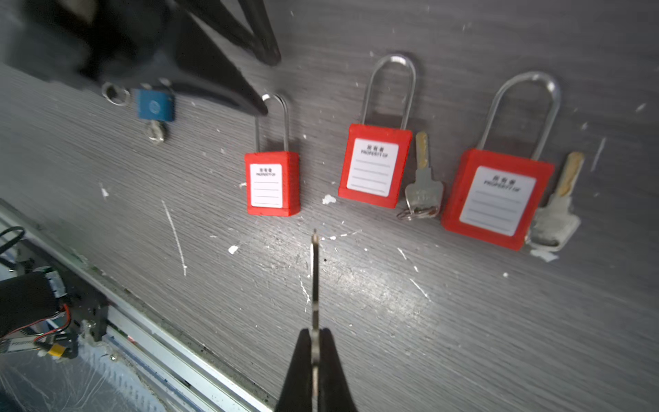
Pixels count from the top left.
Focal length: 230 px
(1) Need depth of the spot at column 513, row 352 from the camera.
A) 8 cm
B) 15 cm
Solution: B) 15 cm
(2) closest to cam between the spot at column 431, row 60 and the spot at column 172, row 346?
A) the spot at column 431, row 60
B) the spot at column 172, row 346
Solution: A) the spot at column 431, row 60
(3) Quick one: how much further out is the spot at column 255, row 199 than the spot at column 151, row 60?
A) 14 cm
B) 9 cm
C) 6 cm
D) 4 cm
Solution: B) 9 cm
(4) How far away from the viewer does the spot at column 576, row 86 sit?
A) 12 cm
B) 22 cm
C) 41 cm
D) 7 cm
Solution: A) 12 cm
(5) For this image, determine the depth of the spot at column 374, row 381.
A) 19 cm
B) 13 cm
Solution: A) 19 cm
